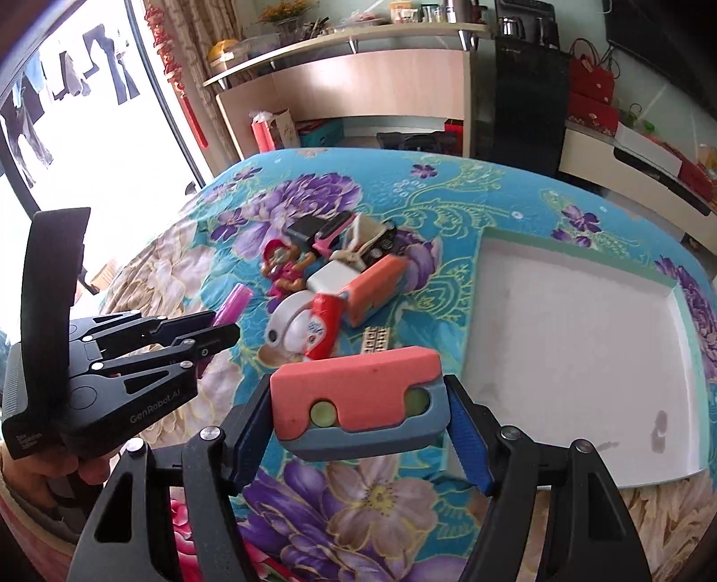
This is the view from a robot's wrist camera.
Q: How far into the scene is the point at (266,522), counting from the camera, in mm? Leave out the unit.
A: 149
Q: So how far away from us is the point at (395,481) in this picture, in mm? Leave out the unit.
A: 160
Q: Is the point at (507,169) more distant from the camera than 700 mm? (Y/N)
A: N
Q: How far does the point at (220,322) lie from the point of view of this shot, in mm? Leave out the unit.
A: 179
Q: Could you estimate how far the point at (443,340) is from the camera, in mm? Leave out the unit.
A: 219
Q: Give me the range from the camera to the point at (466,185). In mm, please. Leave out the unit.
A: 338
